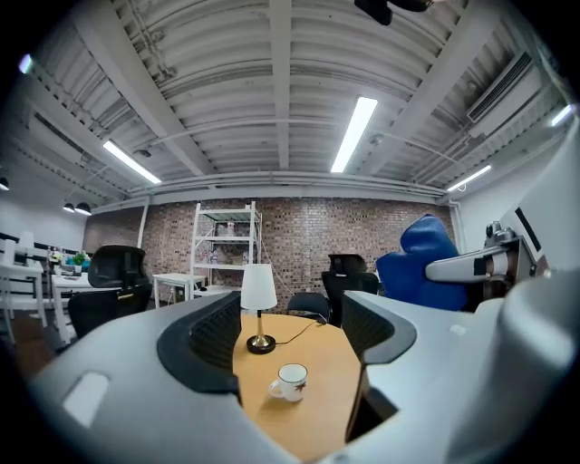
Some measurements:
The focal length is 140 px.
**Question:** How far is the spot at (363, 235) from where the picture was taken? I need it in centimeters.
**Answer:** 253.3

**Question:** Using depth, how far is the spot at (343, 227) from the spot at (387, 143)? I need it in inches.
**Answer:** 64.9

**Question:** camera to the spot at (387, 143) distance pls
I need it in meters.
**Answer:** 1.639

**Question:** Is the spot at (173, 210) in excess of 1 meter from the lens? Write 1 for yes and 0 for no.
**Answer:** 1

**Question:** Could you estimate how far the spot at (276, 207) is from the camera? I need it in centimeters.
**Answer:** 261.0

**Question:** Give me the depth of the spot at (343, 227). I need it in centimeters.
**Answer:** 256.0

